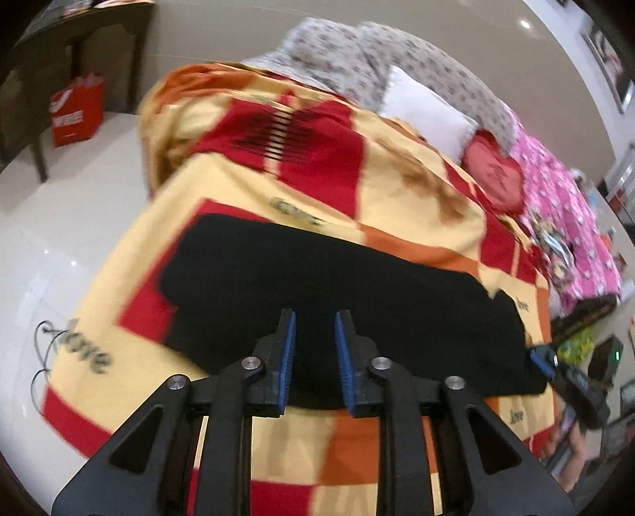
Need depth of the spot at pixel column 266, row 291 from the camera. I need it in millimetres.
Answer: 172 millimetres.
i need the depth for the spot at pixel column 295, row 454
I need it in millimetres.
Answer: 135 millimetres.
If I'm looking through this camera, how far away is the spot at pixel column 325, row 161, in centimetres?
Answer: 31.8 centimetres.
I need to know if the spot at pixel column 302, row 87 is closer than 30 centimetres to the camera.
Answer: Nope.
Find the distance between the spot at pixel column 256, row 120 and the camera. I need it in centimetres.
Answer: 29.2 centimetres.
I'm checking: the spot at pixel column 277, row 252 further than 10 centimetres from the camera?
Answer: Yep.
